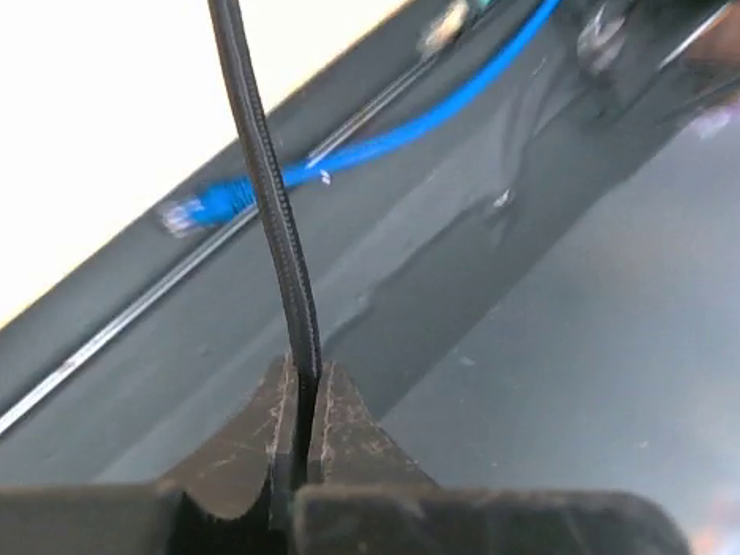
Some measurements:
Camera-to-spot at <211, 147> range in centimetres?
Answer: roughly 26.6 cm
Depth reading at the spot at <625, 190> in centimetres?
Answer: roughly 39.5 cm
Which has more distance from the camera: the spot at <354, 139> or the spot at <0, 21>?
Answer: the spot at <354, 139>
